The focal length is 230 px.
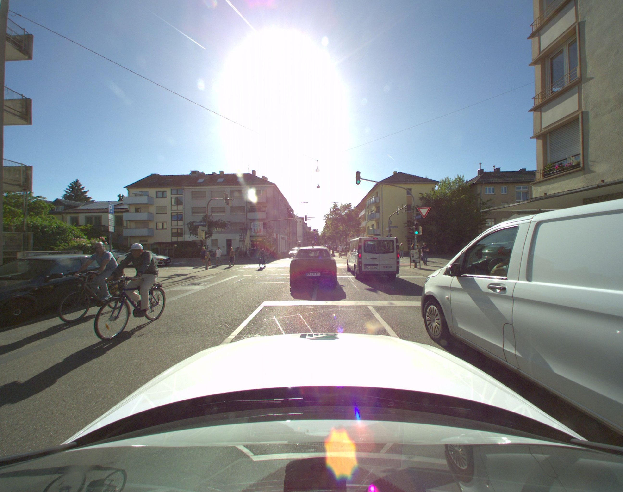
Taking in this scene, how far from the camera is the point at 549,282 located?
1.99 metres

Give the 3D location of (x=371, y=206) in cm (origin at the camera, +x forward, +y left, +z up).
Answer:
(4705, -1130, 754)

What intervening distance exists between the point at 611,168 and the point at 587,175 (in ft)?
1.98

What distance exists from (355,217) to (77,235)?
44.1m

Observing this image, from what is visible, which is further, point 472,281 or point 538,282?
point 472,281

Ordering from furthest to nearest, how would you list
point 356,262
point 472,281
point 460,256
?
point 356,262
point 460,256
point 472,281

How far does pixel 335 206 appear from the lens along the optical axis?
4957cm

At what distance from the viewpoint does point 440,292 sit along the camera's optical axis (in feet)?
11.7

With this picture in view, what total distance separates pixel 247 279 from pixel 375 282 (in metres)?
5.98

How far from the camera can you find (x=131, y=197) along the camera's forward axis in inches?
1559

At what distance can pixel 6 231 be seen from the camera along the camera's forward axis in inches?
322

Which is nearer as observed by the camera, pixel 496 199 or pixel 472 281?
pixel 472 281

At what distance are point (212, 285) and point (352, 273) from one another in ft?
23.8

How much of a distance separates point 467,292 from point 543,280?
945 mm

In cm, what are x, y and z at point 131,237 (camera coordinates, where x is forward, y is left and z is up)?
(4108, 3249, 125)

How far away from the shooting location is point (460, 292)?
10.2ft

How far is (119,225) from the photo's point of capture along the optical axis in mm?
41070

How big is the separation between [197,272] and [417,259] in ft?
48.4

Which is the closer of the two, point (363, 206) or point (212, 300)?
point (212, 300)

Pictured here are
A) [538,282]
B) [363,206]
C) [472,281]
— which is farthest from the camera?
[363,206]

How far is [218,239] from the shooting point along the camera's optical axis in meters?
40.6

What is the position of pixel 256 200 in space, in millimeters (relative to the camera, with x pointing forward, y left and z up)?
(39318, 9941, 7253)

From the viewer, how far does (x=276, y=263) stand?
70.5ft
